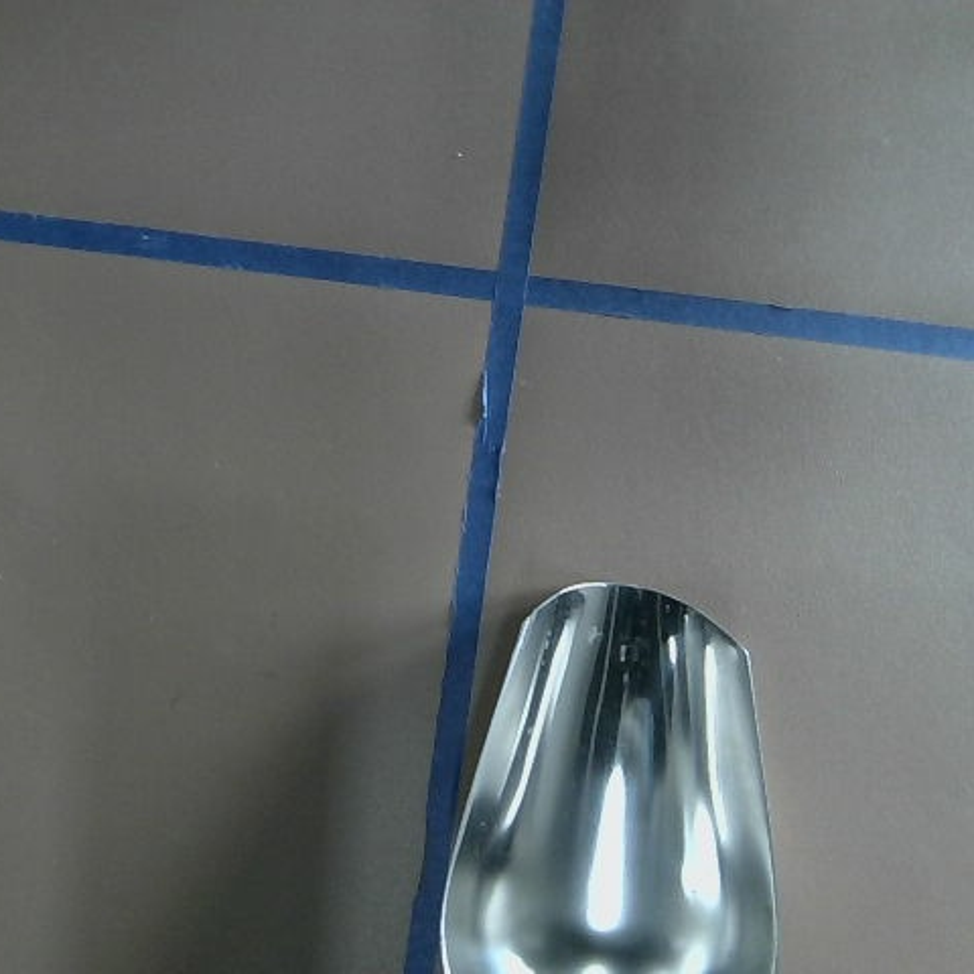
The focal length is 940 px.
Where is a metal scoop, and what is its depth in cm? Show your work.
Position in the image: (613, 853)
Opposite edges: (475, 778), (761, 778)
Apparent size = 761 - 475 = 286 px
Physical size ≈ 9.1 cm
Depth = focal length × physical size / apparent size = 940 × 9.1 / 286 = 29.9 cm
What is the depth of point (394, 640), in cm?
31.2
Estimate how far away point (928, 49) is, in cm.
30.6
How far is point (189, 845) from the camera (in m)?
0.31
